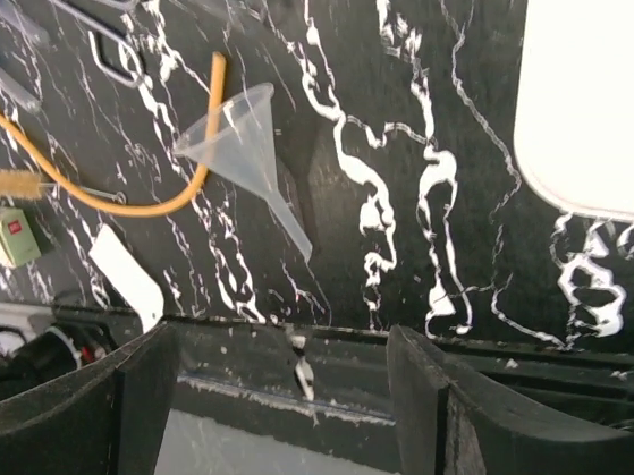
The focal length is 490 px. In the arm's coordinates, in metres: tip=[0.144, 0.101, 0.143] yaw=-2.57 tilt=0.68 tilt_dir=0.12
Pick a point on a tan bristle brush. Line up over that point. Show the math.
Tan bristle brush: pixel (19, 184)
Where the gripper would land: (449, 188)
Gap right in the picture ≈ -0.397 m
Gap up in the picture ≈ -0.088 m
Picture right, in the arm's axes = (cos(yaw), sin(yaw)) = (cos(-2.57), sin(-2.57)) = (-0.841, -0.541)
Picture up, in the arm's axes = (-sin(yaw), cos(yaw)) = (0.541, -0.841)
Move = gap right * picture right + gap up * picture up = -0.397 * (-0.841, -0.541) + (-0.088) * (0.541, -0.841) = (0.286, 0.289) m
Goal = tip + move = (0.144, 0.101) + (0.286, 0.289) = (0.430, 0.390) m
Distance to move = sqrt(0.286^2 + 0.289^2) = 0.407 m
Already lined up (within 0.02 m)? 0.407 >= 0.02, so no
